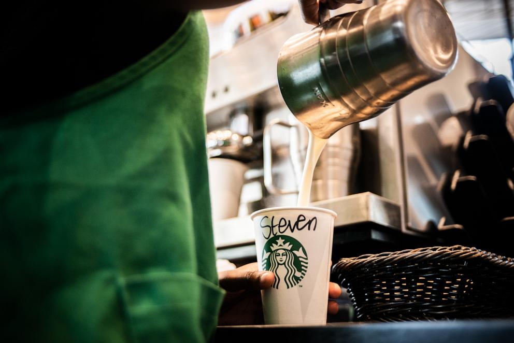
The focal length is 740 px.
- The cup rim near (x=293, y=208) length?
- 9.0 cm.
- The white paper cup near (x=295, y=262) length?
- 11.8 cm.
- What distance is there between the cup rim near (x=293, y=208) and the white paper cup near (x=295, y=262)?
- 5.4 cm.
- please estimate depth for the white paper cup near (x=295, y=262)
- 75.2 cm.
